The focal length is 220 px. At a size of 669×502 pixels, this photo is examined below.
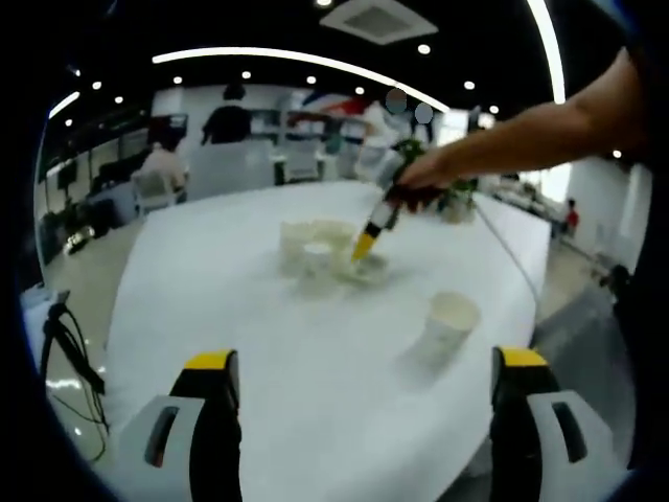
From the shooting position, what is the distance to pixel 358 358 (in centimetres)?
27.3

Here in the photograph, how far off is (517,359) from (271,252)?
1.643 ft

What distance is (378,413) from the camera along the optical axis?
20.4 centimetres

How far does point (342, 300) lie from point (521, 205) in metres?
3.44

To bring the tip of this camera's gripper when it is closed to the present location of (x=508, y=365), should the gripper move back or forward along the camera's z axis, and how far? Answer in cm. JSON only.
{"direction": "back", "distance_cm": 4.8}

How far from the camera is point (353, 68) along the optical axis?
3097 millimetres

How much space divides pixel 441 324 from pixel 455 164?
0.24 metres

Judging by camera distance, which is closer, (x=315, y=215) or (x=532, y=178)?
(x=315, y=215)

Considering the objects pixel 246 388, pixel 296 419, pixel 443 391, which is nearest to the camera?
pixel 296 419

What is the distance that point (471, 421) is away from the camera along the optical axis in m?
0.19

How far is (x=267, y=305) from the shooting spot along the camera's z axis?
0.34 metres

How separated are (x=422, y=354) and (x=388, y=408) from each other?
10.1 centimetres

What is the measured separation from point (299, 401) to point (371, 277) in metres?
0.25

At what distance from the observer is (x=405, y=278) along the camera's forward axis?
1.494 feet

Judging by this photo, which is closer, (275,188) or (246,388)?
(246,388)

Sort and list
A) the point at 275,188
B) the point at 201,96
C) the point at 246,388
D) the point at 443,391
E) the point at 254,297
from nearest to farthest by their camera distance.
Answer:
the point at 246,388 < the point at 443,391 < the point at 254,297 < the point at 275,188 < the point at 201,96

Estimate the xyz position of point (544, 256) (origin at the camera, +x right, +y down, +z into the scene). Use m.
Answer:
(0.772, -0.003, 0.676)

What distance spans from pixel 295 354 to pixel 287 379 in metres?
0.04

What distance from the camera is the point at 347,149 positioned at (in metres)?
5.64

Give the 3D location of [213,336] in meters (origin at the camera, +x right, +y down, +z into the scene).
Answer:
(-0.208, 0.115, 0.263)

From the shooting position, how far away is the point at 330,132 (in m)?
5.22

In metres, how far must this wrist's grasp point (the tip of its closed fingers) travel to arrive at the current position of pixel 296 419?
0.15

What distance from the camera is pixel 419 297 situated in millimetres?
403

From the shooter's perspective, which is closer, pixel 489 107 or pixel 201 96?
pixel 201 96

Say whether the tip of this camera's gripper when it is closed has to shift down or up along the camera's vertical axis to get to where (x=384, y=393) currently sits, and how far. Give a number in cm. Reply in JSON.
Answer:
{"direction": "down", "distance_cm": 11.1}

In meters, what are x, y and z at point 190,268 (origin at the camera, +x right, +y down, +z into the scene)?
(-0.365, 0.024, 0.392)

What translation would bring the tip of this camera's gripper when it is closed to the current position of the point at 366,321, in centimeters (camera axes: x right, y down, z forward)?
(1.8, 4.9, 21.2)
